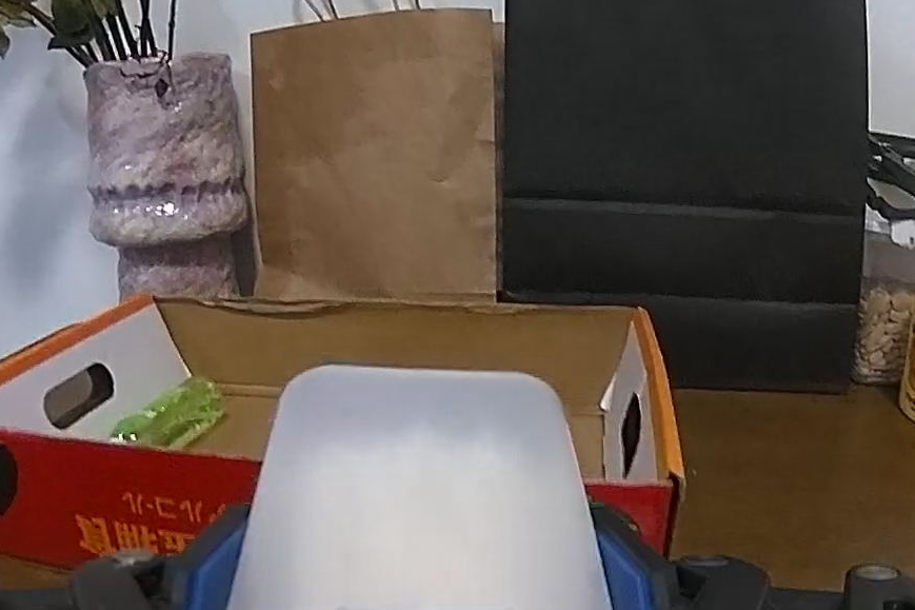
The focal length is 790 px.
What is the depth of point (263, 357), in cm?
51.7
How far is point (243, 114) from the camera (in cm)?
65.7
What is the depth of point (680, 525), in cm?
35.3
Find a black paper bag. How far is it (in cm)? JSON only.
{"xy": [684, 129], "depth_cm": 48.7}
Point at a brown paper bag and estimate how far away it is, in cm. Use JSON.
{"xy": [375, 110], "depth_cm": 57.7}
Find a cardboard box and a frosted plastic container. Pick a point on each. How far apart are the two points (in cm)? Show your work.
Cardboard box: pixel (94, 495), depth ~ 29.5 cm
Frosted plastic container: pixel (421, 586), depth ~ 9.1 cm
Difference across the image ~ 13.9 cm
Depth difference = 29.5 - 9.1 = 20.4 cm
Straight-line distance = sqrt(difference across the image**2 + depth difference**2) = sqrt(13.9**2 + 20.4**2) = 24.7 cm
